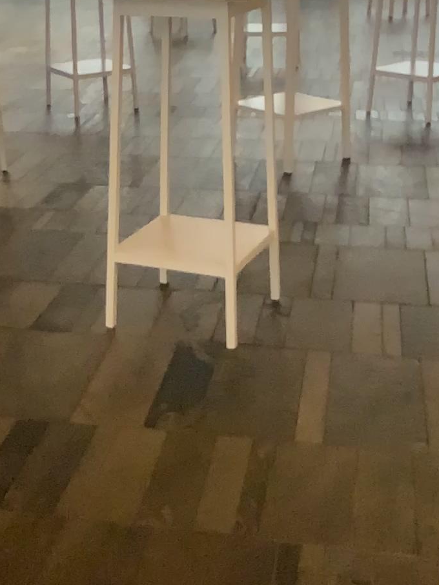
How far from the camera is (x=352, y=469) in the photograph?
284cm

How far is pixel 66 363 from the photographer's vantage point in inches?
134

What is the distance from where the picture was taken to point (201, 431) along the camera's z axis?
3.01m

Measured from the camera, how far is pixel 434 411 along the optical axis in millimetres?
3132

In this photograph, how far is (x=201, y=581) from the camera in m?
2.41

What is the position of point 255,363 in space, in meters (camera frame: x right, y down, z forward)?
(0.11, 0.23, 3.41)

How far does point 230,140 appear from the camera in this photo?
3.28 m

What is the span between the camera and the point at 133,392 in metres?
3.23

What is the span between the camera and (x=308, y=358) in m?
3.45

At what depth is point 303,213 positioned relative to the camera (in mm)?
4899

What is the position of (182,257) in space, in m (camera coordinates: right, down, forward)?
(-0.12, -0.12, 3.40)

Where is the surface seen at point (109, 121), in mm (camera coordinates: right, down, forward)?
(-355, -553, 3325)
